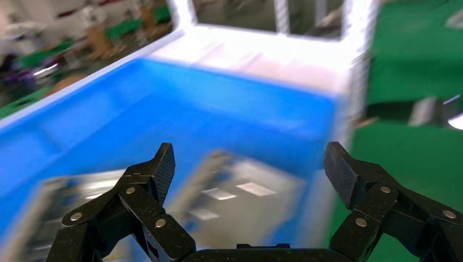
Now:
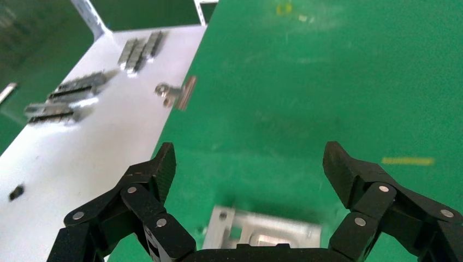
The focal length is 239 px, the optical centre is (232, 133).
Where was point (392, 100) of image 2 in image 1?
out of view
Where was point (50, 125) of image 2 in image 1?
hidden
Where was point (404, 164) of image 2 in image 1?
out of view
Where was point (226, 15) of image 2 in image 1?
hidden
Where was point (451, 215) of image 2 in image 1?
on the gripper
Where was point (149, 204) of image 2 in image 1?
on the gripper
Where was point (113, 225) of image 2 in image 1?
on the gripper
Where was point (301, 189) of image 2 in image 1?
out of view
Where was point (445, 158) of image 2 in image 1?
out of view
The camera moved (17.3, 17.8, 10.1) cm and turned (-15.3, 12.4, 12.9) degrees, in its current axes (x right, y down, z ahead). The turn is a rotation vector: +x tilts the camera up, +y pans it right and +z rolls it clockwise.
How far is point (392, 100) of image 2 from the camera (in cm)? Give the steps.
In image 1: out of view, so can't triangulate
Estimated depth ≈ 32.3 cm
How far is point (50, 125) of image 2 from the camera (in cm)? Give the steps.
In image 1: hidden, so can't triangulate
Estimated depth ≈ 57.0 cm
